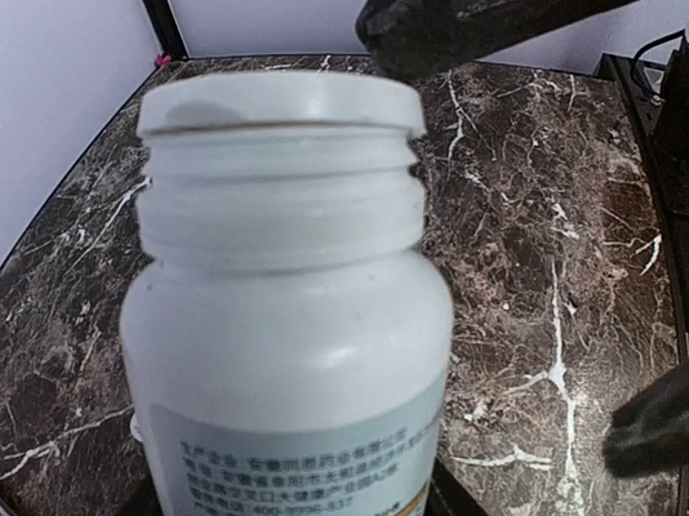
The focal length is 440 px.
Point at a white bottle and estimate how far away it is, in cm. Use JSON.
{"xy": [287, 352], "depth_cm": 4.8}
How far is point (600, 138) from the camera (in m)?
0.40
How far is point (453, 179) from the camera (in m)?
0.41
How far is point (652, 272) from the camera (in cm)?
29.5
